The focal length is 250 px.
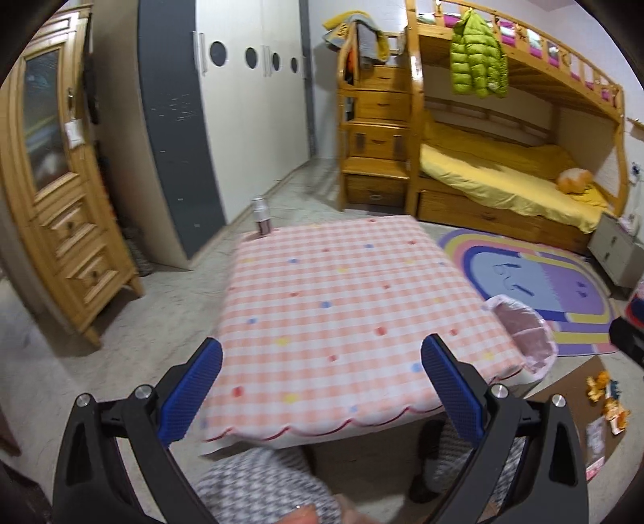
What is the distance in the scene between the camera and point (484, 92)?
85.4 cm

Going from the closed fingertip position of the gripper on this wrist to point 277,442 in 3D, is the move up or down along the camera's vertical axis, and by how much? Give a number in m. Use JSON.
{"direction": "down", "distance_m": 0.162}

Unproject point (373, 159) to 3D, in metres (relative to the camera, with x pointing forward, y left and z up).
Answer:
(1.606, -0.372, 0.805)

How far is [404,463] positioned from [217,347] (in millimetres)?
670

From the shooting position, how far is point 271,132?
1677mm

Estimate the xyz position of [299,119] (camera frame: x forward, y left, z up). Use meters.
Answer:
(2.060, 0.212, 1.477)

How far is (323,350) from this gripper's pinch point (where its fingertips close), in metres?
0.211

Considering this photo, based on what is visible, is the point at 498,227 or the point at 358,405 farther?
the point at 498,227

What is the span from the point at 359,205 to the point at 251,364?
1.500 metres

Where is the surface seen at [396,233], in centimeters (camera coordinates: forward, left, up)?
(55.3, -17.5, 8.9)

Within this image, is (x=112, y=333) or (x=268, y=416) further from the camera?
(x=112, y=333)

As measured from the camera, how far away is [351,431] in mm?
244

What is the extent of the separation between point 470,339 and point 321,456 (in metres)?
0.502

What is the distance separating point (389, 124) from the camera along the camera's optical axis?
1.451 metres

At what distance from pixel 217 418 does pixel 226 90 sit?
152.7 centimetres

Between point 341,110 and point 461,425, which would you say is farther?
point 341,110

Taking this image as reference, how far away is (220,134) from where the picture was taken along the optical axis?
115.8cm

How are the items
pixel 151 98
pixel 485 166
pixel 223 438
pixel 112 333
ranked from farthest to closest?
pixel 485 166
pixel 112 333
pixel 151 98
pixel 223 438

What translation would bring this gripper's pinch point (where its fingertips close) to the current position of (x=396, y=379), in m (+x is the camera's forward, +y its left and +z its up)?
(0.154, -0.096, -0.101)

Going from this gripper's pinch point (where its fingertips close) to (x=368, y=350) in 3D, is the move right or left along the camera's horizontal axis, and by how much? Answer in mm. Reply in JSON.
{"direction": "right", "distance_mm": 65}

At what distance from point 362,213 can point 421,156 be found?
1.747 feet

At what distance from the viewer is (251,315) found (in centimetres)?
38.6

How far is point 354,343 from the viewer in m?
0.335

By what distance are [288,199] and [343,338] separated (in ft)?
5.363

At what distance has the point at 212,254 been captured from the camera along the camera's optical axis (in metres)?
1.300

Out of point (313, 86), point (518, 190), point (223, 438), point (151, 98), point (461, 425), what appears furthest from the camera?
point (313, 86)

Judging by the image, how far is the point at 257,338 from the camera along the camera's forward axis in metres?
0.348
